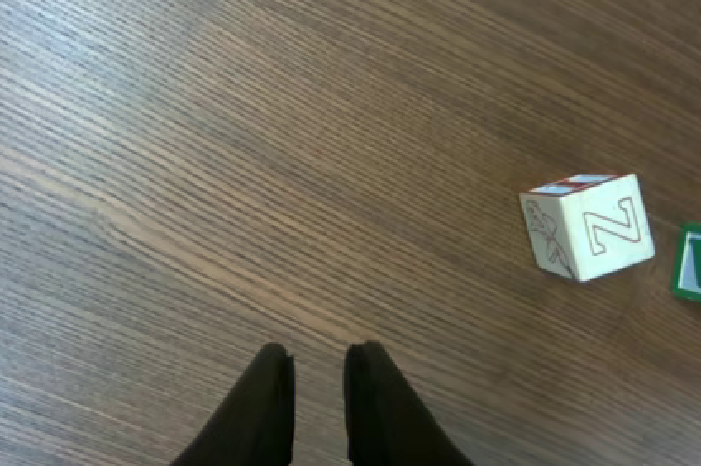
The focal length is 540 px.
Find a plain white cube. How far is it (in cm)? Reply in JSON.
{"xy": [584, 212], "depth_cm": 18.0}
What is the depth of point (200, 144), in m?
0.19
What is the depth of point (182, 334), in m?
0.19
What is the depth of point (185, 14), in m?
0.19
